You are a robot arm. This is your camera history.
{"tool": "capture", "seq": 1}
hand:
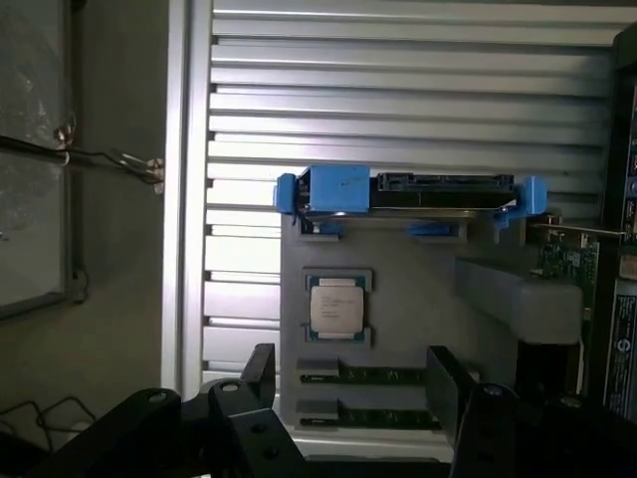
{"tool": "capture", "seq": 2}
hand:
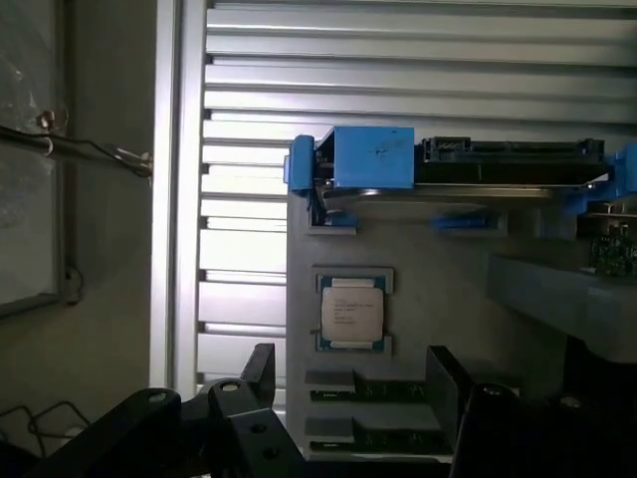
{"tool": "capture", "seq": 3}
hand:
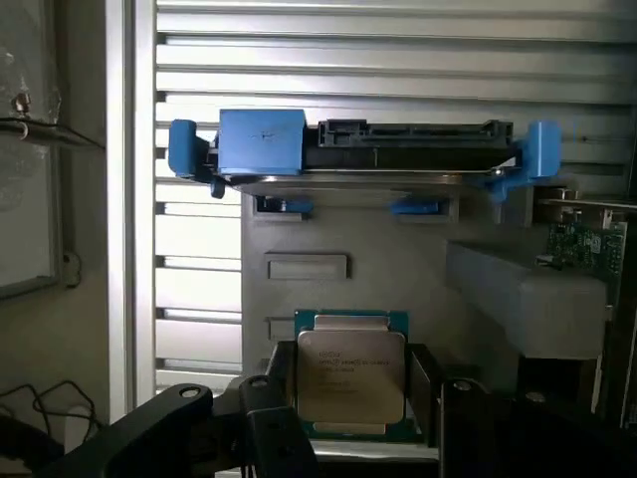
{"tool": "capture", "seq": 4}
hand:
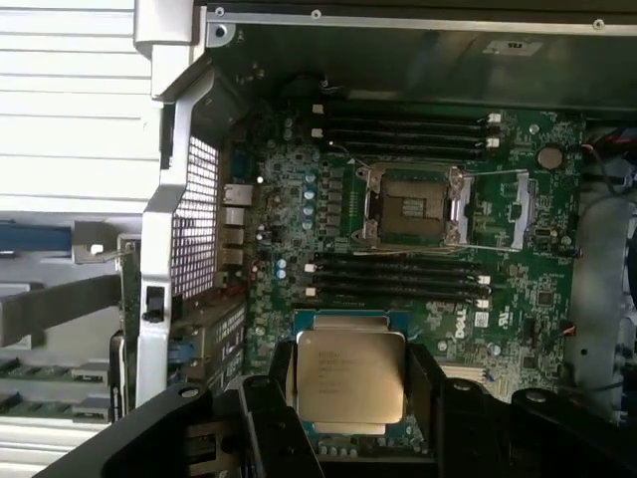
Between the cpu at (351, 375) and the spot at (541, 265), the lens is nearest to the cpu at (351, 375).
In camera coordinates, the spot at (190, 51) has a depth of 8.1 inches.
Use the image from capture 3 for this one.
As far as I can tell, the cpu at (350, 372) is 5.4 inches from the camera.
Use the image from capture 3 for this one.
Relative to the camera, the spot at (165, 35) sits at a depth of 10.9 inches.
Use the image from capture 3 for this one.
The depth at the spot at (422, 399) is 4.6 inches.
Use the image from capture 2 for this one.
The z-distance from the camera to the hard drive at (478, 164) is 5.1 inches.
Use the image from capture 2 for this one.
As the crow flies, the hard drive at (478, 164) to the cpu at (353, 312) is 6.3 inches.
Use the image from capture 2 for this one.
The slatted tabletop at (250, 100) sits 11.3 inches from the camera.
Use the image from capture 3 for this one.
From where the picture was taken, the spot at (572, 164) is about 10.6 inches away.
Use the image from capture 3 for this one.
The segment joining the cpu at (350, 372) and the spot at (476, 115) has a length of 8.3 inches.
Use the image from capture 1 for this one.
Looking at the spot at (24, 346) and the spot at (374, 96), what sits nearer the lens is the spot at (374, 96).
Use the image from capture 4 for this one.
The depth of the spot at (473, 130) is 13.3 inches.
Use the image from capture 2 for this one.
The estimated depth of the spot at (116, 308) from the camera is 44.8 inches.
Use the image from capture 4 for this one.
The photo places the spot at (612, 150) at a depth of 13.2 inches.
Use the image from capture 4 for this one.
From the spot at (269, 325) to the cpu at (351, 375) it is 9.2 inches.
